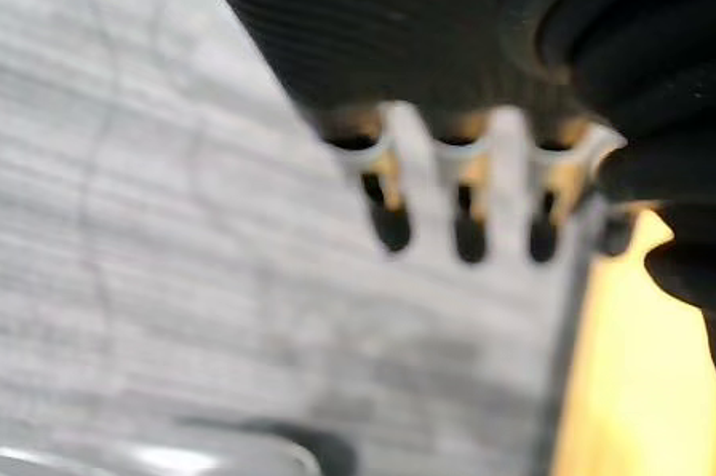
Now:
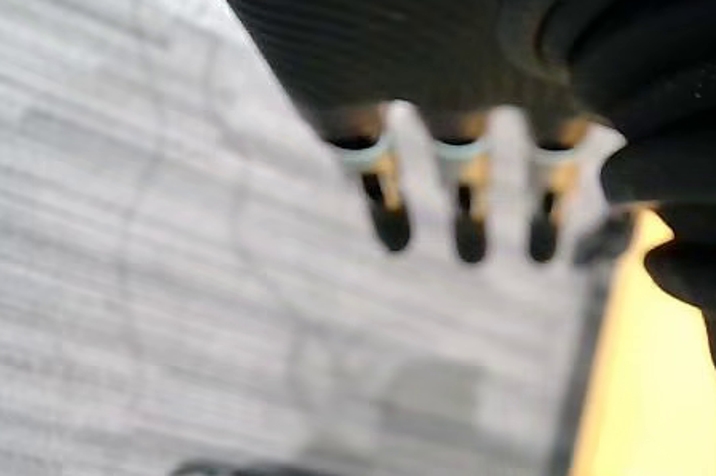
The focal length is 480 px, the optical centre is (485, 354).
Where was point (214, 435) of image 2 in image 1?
[203, 394]
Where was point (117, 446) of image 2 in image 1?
[104, 408]
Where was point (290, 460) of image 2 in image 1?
[284, 418]
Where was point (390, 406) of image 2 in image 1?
[381, 360]
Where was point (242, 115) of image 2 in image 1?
[204, 62]
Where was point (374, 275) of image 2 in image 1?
[357, 226]
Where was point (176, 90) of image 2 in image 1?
[134, 34]
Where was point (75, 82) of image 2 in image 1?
[29, 30]
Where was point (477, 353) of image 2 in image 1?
[466, 304]
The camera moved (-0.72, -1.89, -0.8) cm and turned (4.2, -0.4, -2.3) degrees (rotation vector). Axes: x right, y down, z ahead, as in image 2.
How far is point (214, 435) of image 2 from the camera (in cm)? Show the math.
In image 1: (203, 394)
Lens distortion: small
Corrected for the turn = (203, 394) rotated by (-4.2, 0.4, 2.3) degrees = (203, 418)
Shift in y = 418 - 435 = -17 px
Pixels from centre = 418 - 354 = 64 px
Depth = (focal length · move down - pixels from centre · move ahead) / shift = (480 · (-1.89) - 64 · (-0.8)) / (-17) = (-907.2 - (-51.2)) / (-17) = -856 / (-17) = 50.4 cm
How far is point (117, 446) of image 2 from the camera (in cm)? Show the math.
In image 1: (104, 408)
Lens distortion: small
Corrected for the turn = (104, 408) rotated by (-4.2, 0.4, 2.3) degrees = (103, 428)
Shift in y = 428 - 446 = -18 px
Pixels from centre = 428 - 354 = 74 px
Depth = (focal length · move down - pixels from centre · move ahead) / shift = (480 · (-1.89) - 74 · (-0.8)) / (-18) = (-907.2 - (-59.2)) / (-18) = -848 / (-18) = 47.1 cm
